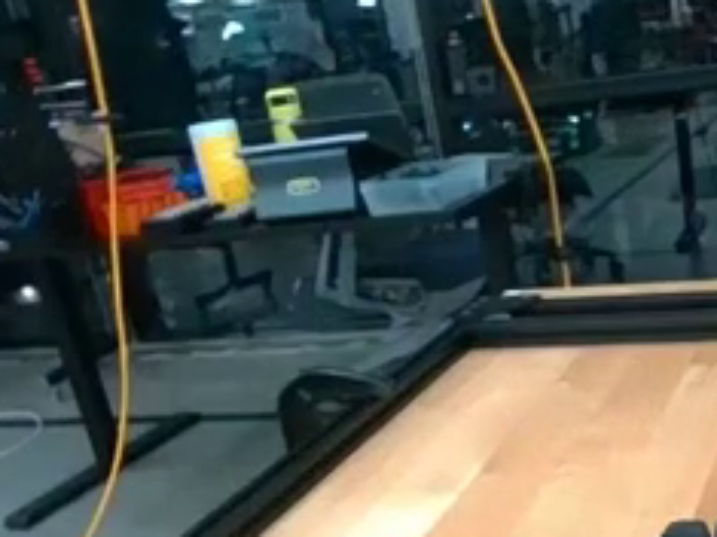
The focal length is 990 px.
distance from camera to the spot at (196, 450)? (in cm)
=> ~311 cm
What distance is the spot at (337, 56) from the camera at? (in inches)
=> ~150 in
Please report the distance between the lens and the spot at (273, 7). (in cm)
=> ~385 cm
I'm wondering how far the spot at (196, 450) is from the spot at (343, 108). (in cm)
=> ~112 cm
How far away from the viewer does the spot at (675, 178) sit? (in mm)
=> ~3512 mm
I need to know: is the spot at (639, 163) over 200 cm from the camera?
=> yes
